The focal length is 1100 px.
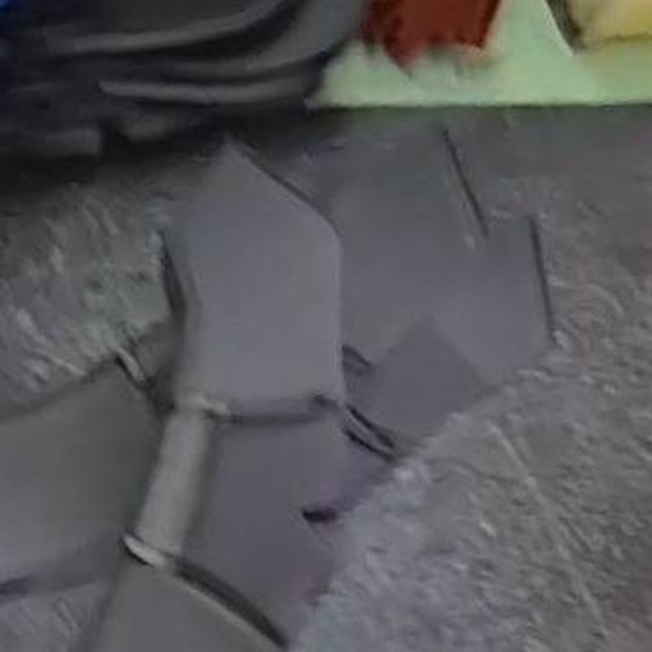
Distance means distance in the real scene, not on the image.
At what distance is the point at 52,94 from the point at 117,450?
16.9 centimetres

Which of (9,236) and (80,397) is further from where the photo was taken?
(9,236)

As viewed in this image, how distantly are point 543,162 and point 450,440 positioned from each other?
16.1 centimetres

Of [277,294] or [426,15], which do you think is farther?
[426,15]

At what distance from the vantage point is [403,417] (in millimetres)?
461

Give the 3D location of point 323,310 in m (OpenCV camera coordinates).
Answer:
(-0.002, -0.007, 0.471)

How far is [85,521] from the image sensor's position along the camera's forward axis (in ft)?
1.344

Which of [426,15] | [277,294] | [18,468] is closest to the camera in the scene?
[18,468]

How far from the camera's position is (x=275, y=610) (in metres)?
0.409

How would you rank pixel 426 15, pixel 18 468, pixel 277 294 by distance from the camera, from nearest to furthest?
pixel 18 468 → pixel 277 294 → pixel 426 15

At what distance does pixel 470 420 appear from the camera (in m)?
0.470

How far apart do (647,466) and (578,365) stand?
0.051 m

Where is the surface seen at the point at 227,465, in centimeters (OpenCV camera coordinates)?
(-3.8, 5.4, 42.9)

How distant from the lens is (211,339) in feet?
1.492

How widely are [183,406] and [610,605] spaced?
180mm

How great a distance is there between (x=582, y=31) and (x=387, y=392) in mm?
282

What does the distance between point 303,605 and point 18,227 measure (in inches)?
8.27

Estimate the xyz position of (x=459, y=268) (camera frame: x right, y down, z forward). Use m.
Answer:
(0.059, -0.026, 0.501)

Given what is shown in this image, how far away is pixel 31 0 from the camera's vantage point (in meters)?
0.515

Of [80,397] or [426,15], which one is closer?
[80,397]

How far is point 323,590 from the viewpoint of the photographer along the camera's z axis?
0.415 metres

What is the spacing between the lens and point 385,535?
0.435m

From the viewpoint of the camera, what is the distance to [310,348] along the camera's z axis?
46.0cm
